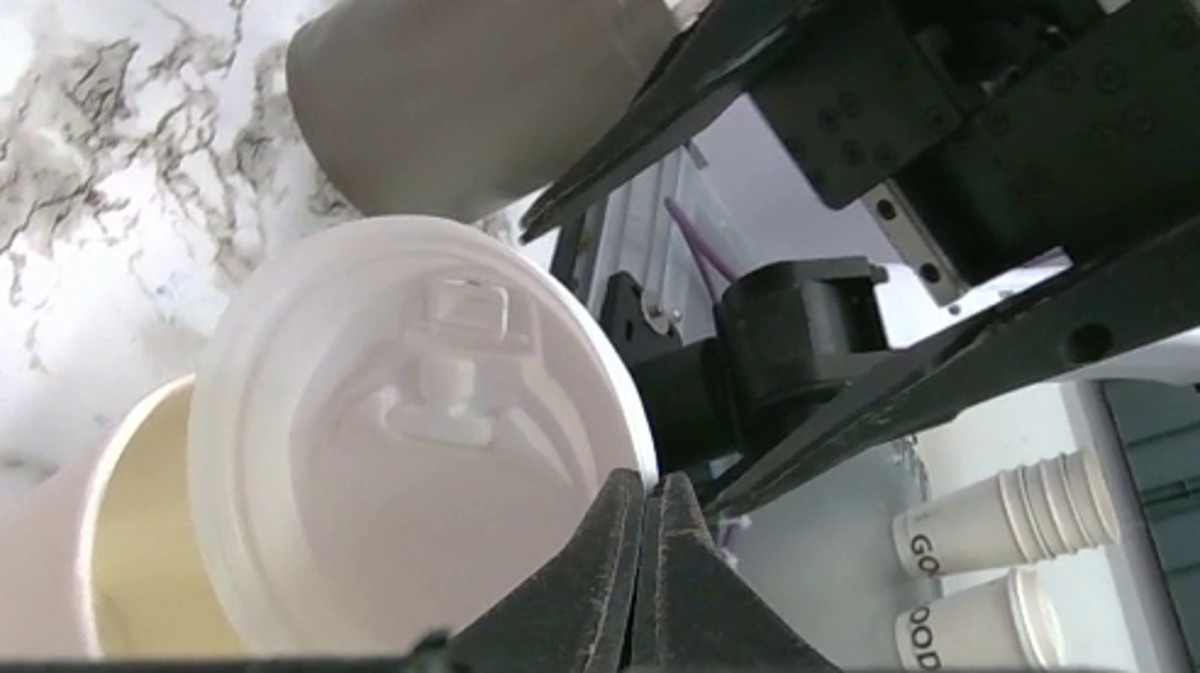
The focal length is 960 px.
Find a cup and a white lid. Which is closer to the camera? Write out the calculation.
Cup: pixel (993, 625), depth ≈ 75.3 cm
White lid: pixel (415, 413), depth ≈ 16.8 cm
Compare the depths: 16.8 < 75.3
Answer: white lid
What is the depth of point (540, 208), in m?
0.203
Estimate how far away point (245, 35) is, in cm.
36.7
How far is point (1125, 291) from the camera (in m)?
0.183
